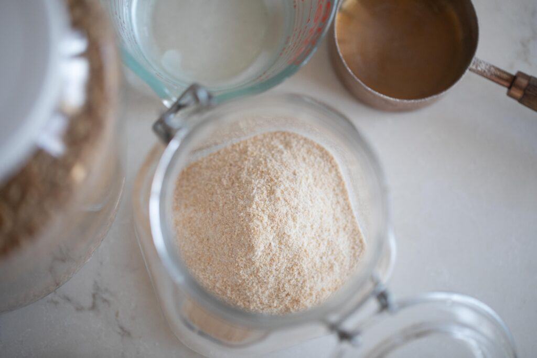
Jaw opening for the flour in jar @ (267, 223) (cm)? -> About 9 centimetres.
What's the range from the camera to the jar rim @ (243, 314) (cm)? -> Approximately 31 centimetres.
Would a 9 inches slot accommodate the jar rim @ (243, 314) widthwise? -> Yes.
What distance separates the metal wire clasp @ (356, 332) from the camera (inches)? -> About 12 inches.
